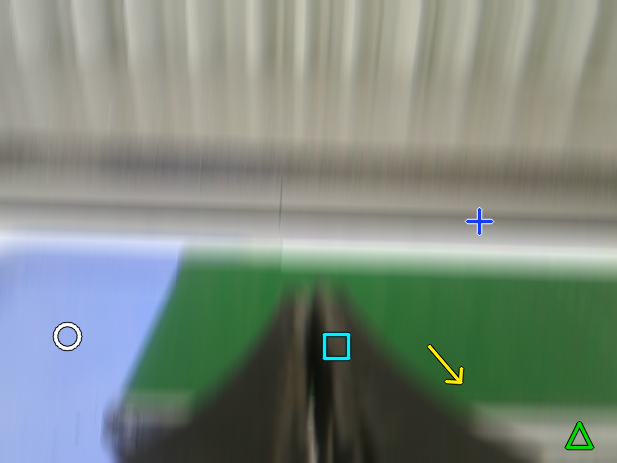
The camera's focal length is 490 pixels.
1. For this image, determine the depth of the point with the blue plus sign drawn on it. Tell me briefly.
I'd say 58.9 centimetres.
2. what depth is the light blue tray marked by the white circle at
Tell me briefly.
39.6 centimetres or so.
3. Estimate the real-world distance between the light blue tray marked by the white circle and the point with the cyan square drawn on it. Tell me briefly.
Approximately 36.6 centimetres.
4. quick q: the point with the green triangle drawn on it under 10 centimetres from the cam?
nope
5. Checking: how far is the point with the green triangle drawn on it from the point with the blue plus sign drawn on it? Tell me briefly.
I'd say 35.8 centimetres.
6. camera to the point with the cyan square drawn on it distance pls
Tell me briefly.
Maybe 9.2 centimetres.
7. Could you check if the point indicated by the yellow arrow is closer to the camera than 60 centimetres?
yep
